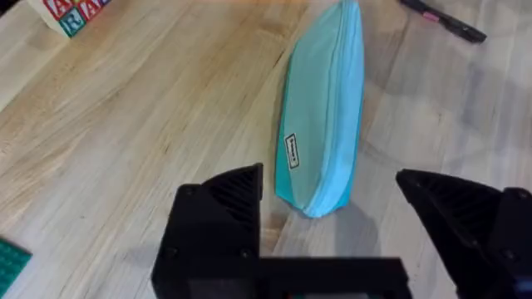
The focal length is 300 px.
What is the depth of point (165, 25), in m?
0.38
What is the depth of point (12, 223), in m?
0.28
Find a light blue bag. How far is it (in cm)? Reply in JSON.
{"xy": [322, 105], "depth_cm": 26.1}
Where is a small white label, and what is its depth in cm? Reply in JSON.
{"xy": [291, 144], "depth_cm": 29.4}
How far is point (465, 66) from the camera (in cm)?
40.4
